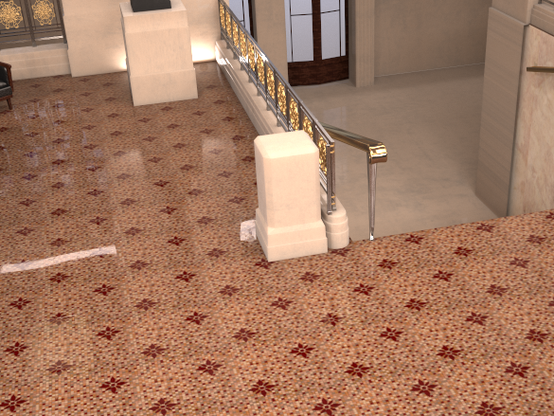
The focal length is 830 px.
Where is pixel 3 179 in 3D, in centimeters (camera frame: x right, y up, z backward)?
(-246, 25, -753)

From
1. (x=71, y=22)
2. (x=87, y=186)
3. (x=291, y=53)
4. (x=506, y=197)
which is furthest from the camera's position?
(x=291, y=53)

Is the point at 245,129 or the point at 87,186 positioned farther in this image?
the point at 245,129

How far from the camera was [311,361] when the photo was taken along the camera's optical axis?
16.1ft

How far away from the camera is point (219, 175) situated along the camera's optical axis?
7.36 metres

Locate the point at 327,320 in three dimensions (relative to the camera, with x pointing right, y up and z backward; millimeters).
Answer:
(320, -718, -5278)

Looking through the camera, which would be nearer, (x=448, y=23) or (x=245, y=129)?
(x=245, y=129)

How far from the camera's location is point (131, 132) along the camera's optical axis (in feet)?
27.6

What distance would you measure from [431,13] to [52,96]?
11.3 meters

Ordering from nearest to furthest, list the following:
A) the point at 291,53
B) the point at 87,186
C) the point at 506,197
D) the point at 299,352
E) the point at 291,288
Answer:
1. the point at 299,352
2. the point at 291,288
3. the point at 87,186
4. the point at 506,197
5. the point at 291,53

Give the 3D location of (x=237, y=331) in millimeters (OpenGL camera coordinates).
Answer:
(-250, -777, -5226)

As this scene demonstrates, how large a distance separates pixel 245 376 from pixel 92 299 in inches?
55.2

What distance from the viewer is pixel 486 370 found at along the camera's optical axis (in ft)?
15.6

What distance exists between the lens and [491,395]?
4.55 meters

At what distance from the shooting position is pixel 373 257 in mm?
5958

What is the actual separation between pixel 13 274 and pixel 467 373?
3284 mm

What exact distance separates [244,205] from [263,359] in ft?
6.85

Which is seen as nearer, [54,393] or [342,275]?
[54,393]

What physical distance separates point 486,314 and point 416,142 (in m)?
10.5

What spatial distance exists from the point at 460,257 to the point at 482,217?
7074 millimetres

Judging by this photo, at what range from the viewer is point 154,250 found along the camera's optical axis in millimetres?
6211

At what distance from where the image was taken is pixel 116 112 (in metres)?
8.95

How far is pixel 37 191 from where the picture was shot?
7255mm
